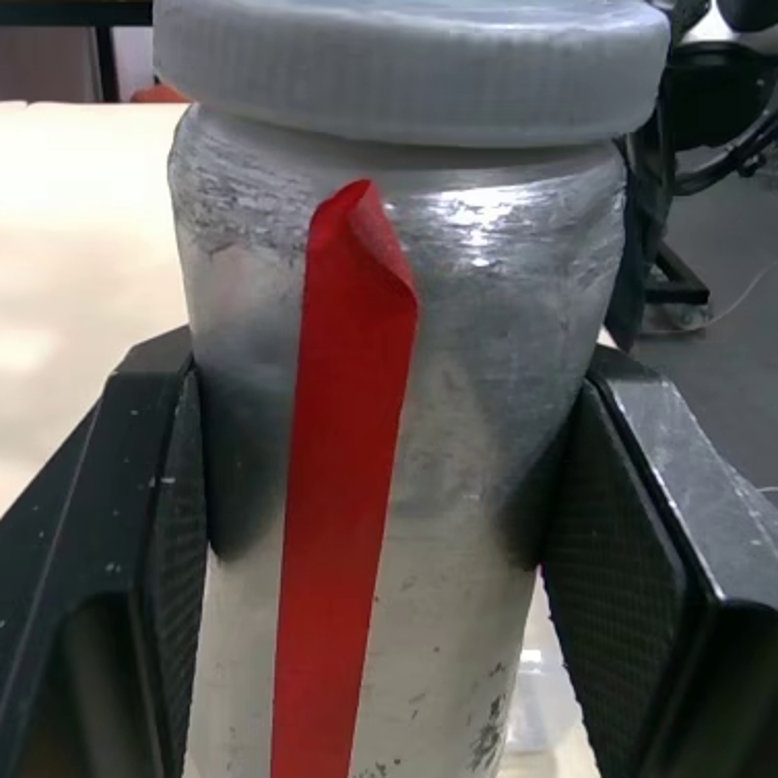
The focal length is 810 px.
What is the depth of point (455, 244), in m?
0.065
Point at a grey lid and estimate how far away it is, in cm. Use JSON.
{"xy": [358, 50], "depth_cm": 6.1}
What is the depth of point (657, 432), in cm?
7.1
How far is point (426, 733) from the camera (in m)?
0.087
